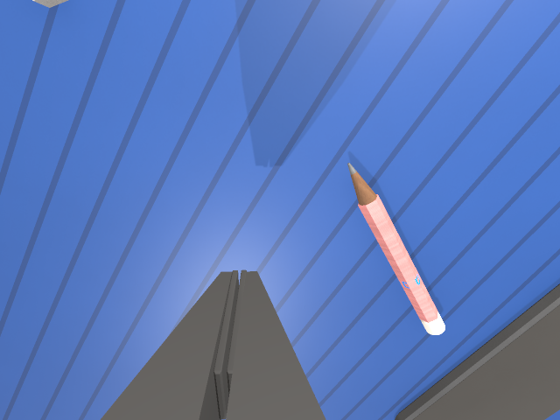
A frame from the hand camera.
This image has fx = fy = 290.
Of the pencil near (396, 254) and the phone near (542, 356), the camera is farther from the phone.
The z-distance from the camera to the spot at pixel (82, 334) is 0.16 meters.
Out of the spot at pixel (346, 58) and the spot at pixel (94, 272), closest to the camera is the spot at pixel (346, 58).
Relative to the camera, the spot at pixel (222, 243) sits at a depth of 0.15 meters.
